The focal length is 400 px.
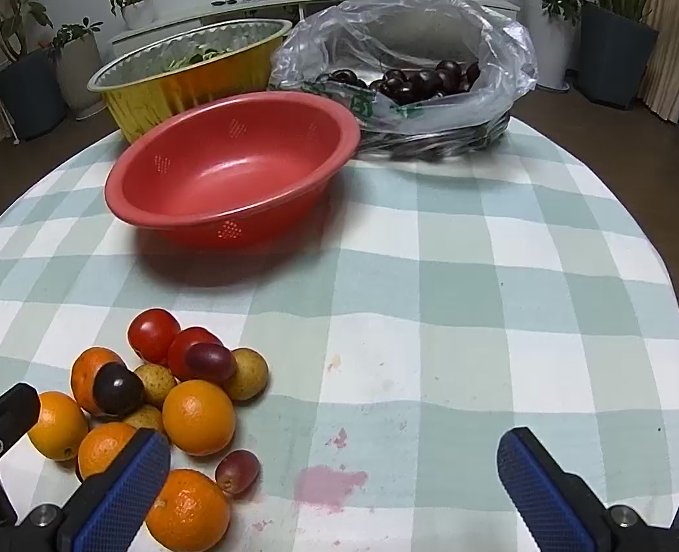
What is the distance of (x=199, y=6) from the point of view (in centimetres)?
170.7

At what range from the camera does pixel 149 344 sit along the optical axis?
0.660 feet

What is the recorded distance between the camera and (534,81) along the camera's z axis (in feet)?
0.896

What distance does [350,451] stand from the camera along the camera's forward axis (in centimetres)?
17.8

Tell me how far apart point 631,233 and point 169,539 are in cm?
39.0

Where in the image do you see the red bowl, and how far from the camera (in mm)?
(234, 172), 349 mm

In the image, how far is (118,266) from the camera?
27.8cm

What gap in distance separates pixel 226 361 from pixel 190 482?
0.193ft

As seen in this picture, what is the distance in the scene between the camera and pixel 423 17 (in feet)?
1.120

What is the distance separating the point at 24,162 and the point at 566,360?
2.439m

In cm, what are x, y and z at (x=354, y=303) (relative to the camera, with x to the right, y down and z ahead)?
(0.9, 1.6, 23.8)

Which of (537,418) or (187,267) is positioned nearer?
(537,418)

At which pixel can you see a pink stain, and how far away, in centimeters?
[328,484], 16.7 centimeters

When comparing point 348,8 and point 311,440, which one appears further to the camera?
point 348,8

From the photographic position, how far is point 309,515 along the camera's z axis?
0.157 m

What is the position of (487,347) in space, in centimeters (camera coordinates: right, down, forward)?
(8.5, 4.0, 21.4)

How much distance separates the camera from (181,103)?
13.31 inches

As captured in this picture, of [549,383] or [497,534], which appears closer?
[497,534]

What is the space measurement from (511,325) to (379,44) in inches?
13.10
